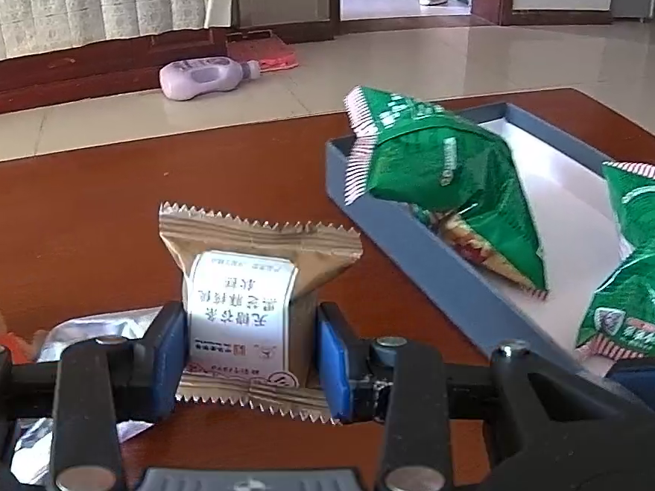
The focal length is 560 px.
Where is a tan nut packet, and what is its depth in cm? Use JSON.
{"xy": [321, 250], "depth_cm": 13.7}
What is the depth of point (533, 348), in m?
0.20
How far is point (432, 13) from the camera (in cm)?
277.7
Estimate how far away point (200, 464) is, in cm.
20.4
